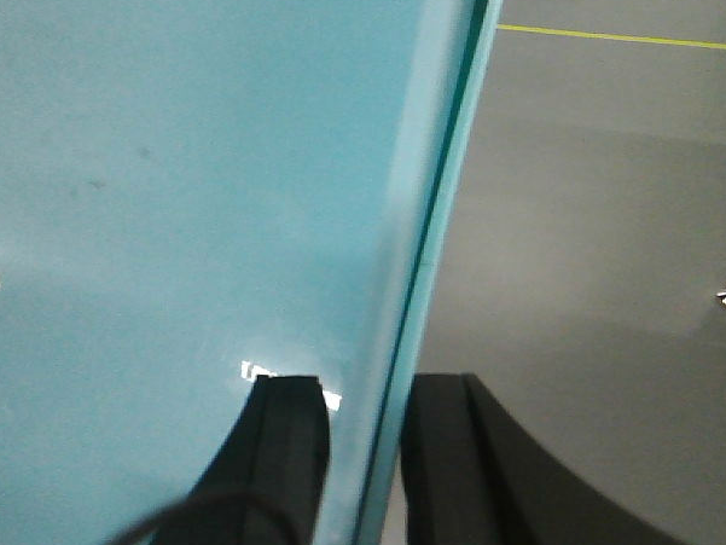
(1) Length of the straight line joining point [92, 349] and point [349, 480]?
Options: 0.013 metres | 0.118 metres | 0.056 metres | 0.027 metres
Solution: 0.118 metres
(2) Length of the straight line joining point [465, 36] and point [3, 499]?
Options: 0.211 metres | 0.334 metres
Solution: 0.211 metres
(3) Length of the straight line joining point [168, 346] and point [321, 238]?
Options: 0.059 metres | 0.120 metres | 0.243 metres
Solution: 0.059 metres
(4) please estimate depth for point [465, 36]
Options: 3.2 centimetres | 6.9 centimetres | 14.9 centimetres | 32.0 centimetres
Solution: 14.9 centimetres
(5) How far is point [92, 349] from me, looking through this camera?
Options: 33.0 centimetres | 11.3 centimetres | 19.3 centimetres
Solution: 19.3 centimetres
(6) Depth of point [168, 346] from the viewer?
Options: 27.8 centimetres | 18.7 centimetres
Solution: 18.7 centimetres
